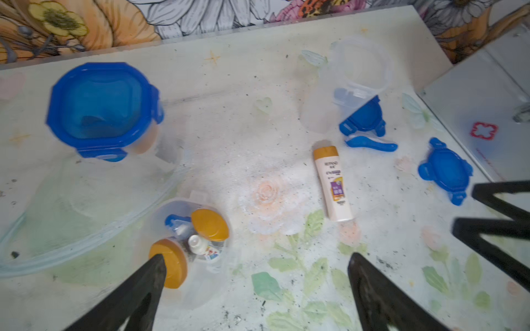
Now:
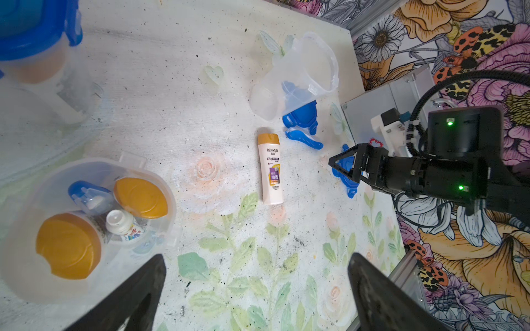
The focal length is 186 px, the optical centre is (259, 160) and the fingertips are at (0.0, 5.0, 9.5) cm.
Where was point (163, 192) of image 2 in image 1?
[224, 219]
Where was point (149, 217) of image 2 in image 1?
[216, 240]
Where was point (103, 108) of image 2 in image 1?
[185, 156]
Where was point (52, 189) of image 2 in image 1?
[154, 222]
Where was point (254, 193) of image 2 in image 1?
[319, 210]
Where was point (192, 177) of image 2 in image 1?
[255, 201]
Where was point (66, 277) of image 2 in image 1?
[167, 286]
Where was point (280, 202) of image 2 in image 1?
[349, 218]
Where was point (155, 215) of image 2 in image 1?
[220, 238]
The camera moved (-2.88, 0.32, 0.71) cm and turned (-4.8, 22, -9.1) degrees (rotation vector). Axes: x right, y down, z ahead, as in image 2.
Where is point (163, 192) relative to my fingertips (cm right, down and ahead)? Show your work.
Match in image 1: (224, 219)
Lens distortion: small
With the camera's turn undone = (224, 219) rotated by (4.8, -22, 9.1) degrees = (132, 197)
Parallax in x = 132 - 163 = -31 px
Pixels from centre = 132 - 259 = -127 px
Depth = (focal length * move right - pixels from centre * move ahead) / parallax = (186 * (-2.88) - (-127) * 0.71) / (-31) = (-535.68 - (-90.17)) / (-31) = -445.51 / (-31) = 14.4 cm
Right of the camera = (x - centre x) * depth / focal length = (163 - 259) * 14.4 / 186 = -7.4 cm
Down from the camera = (y - centre y) * depth / focal length = (192 - 160) * 14.4 / 186 = 2.5 cm
From the fingertips = (right, down, depth) - fingertips = (-7.4, 2.5, 14.4) - (0.0, 5.0, 9.5) = (-7.4, -2.5, 4.9) cm
Between the fingers? no
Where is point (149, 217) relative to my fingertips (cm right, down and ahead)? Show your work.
Match in image 1: (216, 240)
Lens distortion: small
With the camera's turn undone = (216, 240) rotated by (4.8, -22, 9.1) degrees = (118, 221)
Parallax in x = 118 - 149 = -31 px
Pixels from centre = 118 - 259 = -141 px
Depth = (focal length * move right - pixels from centre * move ahead) / parallax = (186 * (-2.88) - (-141) * 0.71) / (-31) = (-535.68 - (-100.11)) / (-31) = -435.57 / (-31) = 14.1 cm
Right of the camera ≈ -8.3 cm
Down from the camera ≈ 4.0 cm
From the fingertips = (right, down, depth) - fingertips = (-8.3, 4.0, 14.1) - (0.0, 5.0, 9.5) = (-8.3, -1.0, 4.6) cm
Between the fingers? no
